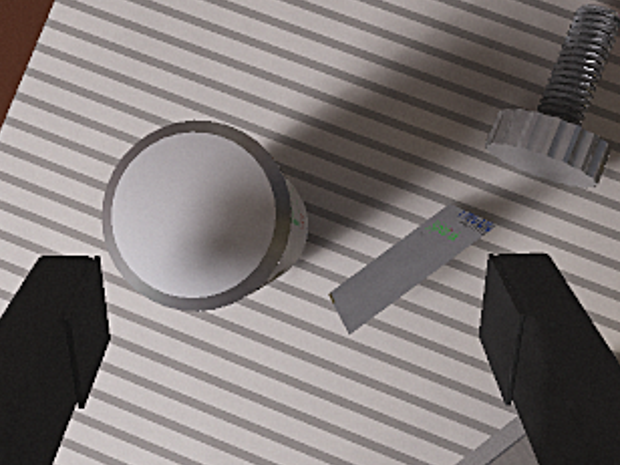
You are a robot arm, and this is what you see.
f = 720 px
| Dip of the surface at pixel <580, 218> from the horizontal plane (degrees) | 0 |
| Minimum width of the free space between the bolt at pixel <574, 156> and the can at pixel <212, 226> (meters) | 0.081 |
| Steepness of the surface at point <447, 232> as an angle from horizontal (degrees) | 76 |
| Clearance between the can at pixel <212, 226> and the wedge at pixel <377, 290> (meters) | 0.021 |
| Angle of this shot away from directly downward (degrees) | 2 |
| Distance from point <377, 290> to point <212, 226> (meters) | 0.112 |
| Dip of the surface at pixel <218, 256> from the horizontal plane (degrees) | 0 |
